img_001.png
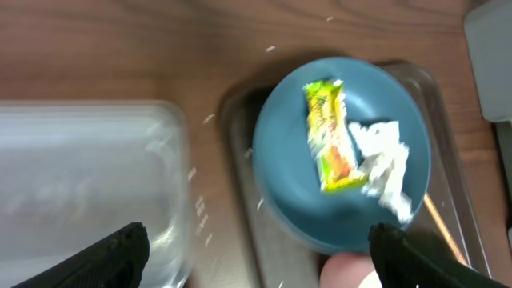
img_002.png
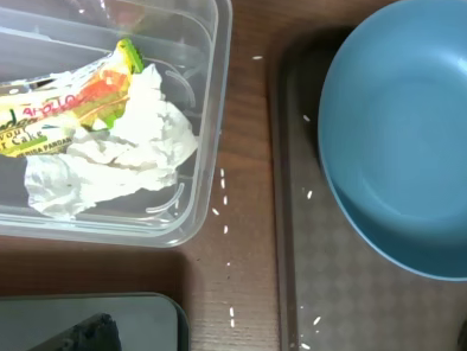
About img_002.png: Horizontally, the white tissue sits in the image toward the left.
